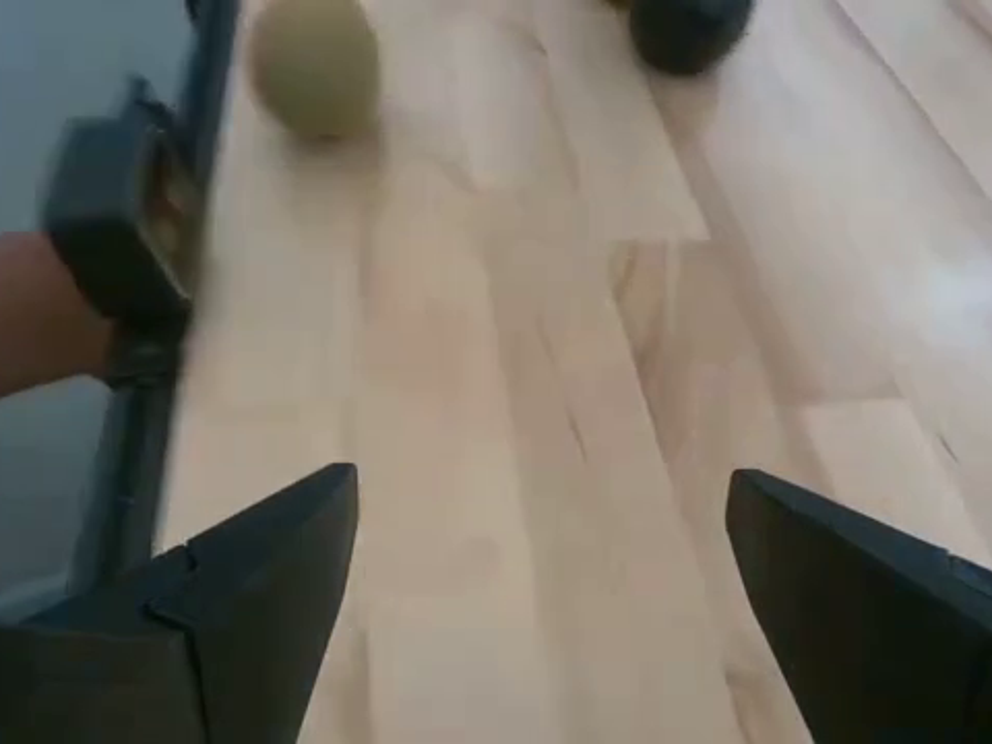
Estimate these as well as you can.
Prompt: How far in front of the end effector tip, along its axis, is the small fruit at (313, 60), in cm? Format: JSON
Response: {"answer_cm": 18.7}

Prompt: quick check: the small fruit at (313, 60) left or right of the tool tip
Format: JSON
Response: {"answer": "left"}

